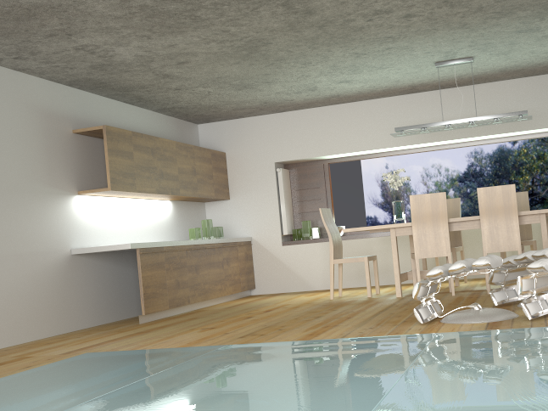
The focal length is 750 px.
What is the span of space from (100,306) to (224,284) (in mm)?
1895

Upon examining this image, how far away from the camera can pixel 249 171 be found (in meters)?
10.4

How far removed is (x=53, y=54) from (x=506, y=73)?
5215 millimetres

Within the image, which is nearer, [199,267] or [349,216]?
[199,267]

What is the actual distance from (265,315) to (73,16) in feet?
10.3

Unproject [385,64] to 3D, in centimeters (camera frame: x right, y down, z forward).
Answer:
(118, -149, 794)

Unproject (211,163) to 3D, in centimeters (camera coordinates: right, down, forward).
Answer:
(-82, -55, 1006)

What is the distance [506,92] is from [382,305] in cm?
385

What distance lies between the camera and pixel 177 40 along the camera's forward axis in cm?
646

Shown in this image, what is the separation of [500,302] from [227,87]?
4.06 meters

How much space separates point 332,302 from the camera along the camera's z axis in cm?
782

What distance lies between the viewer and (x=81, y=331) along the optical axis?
24.0ft

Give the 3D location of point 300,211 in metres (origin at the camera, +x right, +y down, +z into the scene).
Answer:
(0.38, 0.09, 10.57)

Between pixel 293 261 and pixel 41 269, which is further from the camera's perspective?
pixel 293 261

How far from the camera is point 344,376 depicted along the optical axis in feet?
11.5

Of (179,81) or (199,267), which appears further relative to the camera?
(199,267)

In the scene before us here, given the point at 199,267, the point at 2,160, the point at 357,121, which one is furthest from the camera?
the point at 357,121

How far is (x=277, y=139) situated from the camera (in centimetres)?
1031

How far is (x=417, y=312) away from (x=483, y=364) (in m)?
1.70

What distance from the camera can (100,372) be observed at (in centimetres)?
445

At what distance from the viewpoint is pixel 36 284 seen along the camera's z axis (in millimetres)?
6959

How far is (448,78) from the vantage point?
896cm

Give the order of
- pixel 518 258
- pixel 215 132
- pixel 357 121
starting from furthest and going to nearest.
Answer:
pixel 215 132 > pixel 357 121 > pixel 518 258
